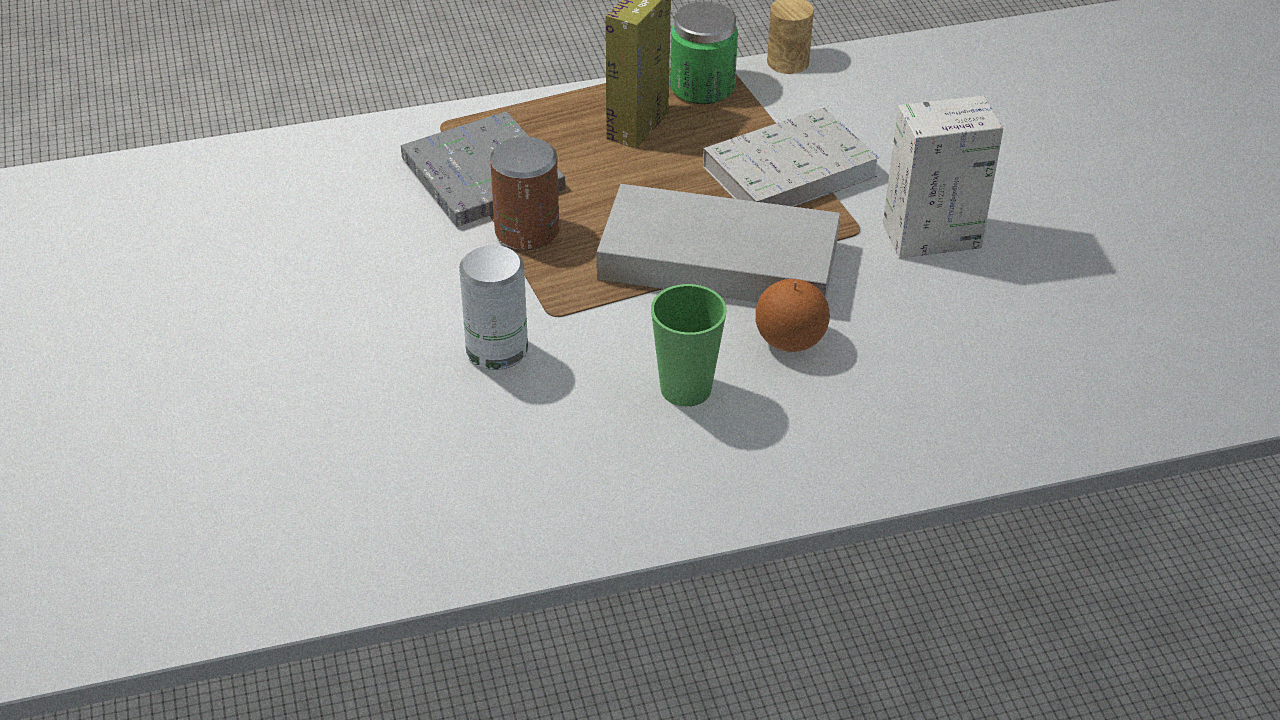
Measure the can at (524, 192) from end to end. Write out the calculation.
Real span ~ 12.5 cm
Edges: (523, 137), (526, 249)
Apparent span = sqrt((526 - 523)**2 + (249 - 137)**2) = 112 px
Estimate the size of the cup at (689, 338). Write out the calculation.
Real span ~ 12.6 cm
Edges: (689, 284), (689, 406)
Apparent span = 406 - 284 = 122 px
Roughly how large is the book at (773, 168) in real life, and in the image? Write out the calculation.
Real span ~ 17.9 cm
Edges: (722, 186), (859, 139)
Apparent span = sqrt((859 - 722)**2 + (186 - 139)**2) = 145 px
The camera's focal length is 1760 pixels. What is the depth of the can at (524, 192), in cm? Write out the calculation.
Depth = focal length * real span / apparent span = 1760 * 12.5 / 112 = 196.4 cm
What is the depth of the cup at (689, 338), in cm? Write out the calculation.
Depth = focal length * real span / apparent span = 1760 * 12.6 / 122 = 181.8 cm
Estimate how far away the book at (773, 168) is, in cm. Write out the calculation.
Depth = focal length * real span / apparent span = 1760 * 17.9 / 145 = 217.3 cm
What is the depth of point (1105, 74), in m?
2.26
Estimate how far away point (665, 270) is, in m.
1.93
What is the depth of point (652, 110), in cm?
213.8
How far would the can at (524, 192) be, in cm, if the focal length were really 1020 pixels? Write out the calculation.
Depth = focal length * real span / apparent span = 1020 * 12.5 / 112 = 113.8 cm
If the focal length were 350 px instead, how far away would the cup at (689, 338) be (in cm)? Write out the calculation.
Depth = focal length * real span / apparent span = 350 * 12.6 / 122 = 36.1 cm
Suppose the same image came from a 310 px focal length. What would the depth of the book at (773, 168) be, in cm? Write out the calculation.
Depth = focal length * real span / apparent span = 310 * 17.9 / 145 = 38.3 cm
